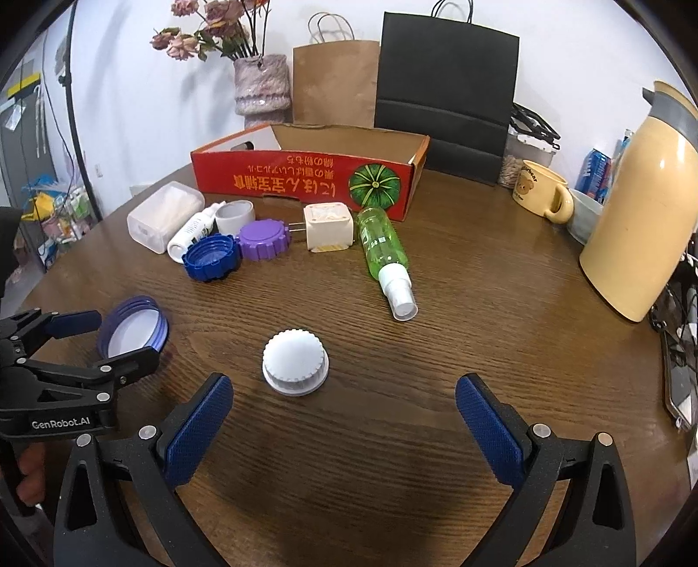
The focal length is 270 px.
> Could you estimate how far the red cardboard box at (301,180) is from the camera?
The distance between the lens and the red cardboard box at (301,180) is 29.6 cm.
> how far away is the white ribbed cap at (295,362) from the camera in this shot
The range from the camera to the white ribbed cap at (295,362) is 14.7 cm.
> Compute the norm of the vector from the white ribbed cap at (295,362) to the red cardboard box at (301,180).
The vector from the white ribbed cap at (295,362) to the red cardboard box at (301,180) has a length of 23.1 cm.
